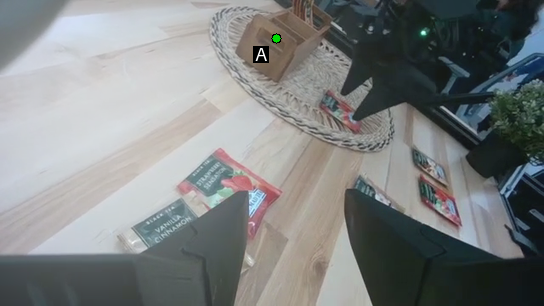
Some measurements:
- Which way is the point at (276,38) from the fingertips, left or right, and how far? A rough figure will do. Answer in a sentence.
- I'd say 7 millimeters to the left.
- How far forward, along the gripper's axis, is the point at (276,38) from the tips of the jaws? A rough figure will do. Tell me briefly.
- Close to 308 millimeters.
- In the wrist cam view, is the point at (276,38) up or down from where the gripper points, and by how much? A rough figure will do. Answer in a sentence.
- Shift 77 millimeters up to line up.
